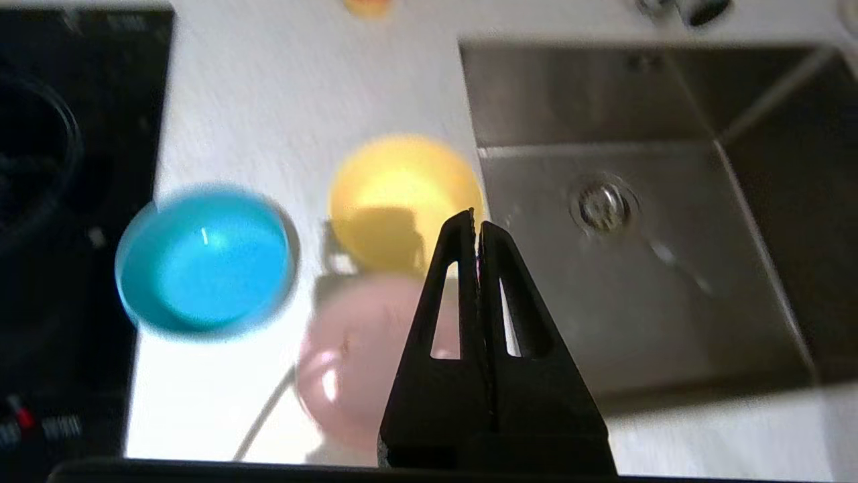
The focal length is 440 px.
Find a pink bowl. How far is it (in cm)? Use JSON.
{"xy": [361, 355], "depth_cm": 34.3}
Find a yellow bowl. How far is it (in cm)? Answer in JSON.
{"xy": [401, 198], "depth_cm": 39.1}
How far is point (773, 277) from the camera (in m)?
0.671
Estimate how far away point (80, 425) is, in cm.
30.5
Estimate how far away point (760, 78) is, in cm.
60.5
